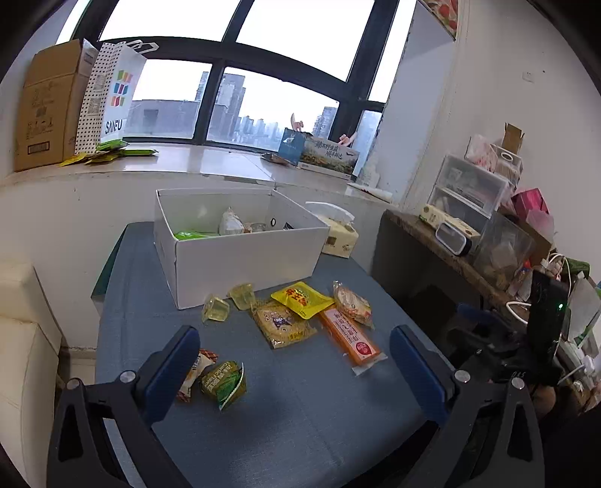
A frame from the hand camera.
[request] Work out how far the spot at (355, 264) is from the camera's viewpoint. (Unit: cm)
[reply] 61.5cm
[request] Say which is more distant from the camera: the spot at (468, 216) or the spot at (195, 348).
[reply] The spot at (468, 216)
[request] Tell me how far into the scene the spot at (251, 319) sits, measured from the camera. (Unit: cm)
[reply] 34.5cm
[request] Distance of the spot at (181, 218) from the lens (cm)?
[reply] 43.6cm
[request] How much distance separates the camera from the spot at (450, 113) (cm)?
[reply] 64.7cm
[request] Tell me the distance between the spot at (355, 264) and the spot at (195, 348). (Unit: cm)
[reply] 55.8cm
